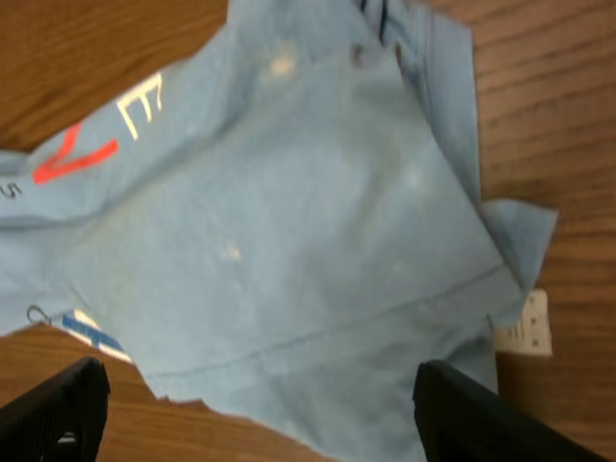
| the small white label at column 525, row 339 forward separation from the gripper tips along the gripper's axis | 6.8 centimetres |
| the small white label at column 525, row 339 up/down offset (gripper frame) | down by 4.3 centimetres |
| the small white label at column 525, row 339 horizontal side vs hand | right |
